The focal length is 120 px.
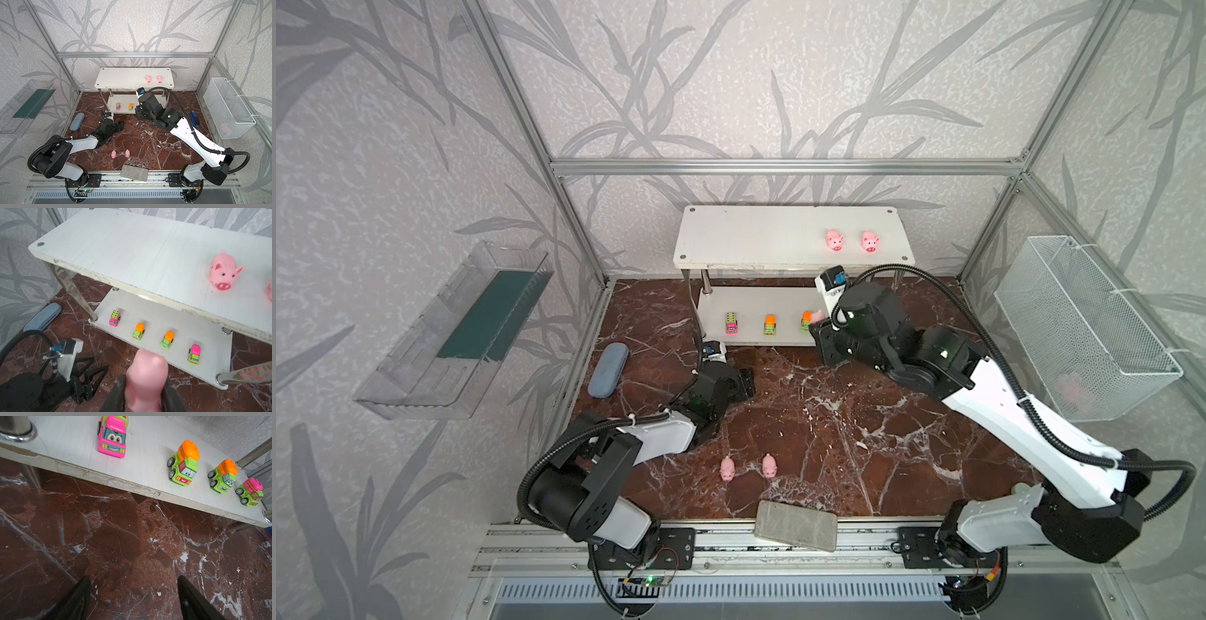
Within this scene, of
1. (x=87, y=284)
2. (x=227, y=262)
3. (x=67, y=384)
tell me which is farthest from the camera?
(x=87, y=284)

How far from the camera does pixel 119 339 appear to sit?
0.502m

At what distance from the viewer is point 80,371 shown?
0.380 metres

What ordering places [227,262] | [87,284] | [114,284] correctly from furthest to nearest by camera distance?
[87,284] > [114,284] > [227,262]

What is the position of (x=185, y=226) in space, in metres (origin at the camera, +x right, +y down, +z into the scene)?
(0.103, -0.163, 0.250)

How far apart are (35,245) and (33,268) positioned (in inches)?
18.37

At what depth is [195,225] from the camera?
25.0 centimetres

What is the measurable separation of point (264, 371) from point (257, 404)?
10.29 inches

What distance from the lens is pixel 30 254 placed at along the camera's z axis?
57.7 cm

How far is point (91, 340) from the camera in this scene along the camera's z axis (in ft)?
1.676

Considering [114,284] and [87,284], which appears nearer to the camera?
[114,284]

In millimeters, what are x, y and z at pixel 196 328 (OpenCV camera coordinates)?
(219, 63, 432)

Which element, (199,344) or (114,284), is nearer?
(114,284)

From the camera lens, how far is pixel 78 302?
381 millimetres

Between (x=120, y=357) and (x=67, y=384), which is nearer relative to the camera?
(x=67, y=384)

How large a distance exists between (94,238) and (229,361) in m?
0.483

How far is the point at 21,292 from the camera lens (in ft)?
1.945

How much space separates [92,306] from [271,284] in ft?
1.942

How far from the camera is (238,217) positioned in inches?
12.70

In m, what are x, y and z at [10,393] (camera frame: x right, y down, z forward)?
(-0.203, 0.126, 0.208)

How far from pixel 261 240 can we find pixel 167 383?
29.4 cm

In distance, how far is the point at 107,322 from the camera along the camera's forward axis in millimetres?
472

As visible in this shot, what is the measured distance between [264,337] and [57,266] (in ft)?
1.216
